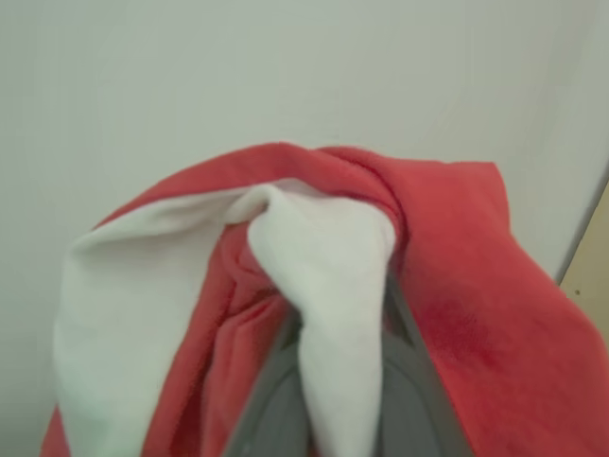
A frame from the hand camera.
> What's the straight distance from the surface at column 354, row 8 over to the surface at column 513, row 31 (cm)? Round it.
31 centimetres
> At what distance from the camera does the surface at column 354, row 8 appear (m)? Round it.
The surface at column 354, row 8 sits about 0.56 metres away.
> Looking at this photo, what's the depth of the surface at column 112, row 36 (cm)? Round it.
About 41 centimetres.
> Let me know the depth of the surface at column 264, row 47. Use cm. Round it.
About 51 centimetres from the camera.
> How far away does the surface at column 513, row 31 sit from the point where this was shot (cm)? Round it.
Its depth is about 71 centimetres.
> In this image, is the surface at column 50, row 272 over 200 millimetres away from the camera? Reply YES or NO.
YES
